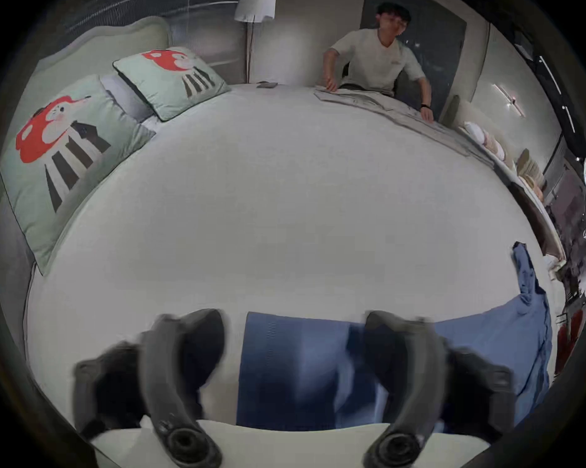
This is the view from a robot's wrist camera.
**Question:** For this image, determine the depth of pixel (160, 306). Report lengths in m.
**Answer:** Roughly 0.116 meters.

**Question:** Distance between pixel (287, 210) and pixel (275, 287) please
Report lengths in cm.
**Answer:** About 8.3 centimeters.

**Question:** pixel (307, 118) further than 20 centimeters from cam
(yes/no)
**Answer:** Yes.

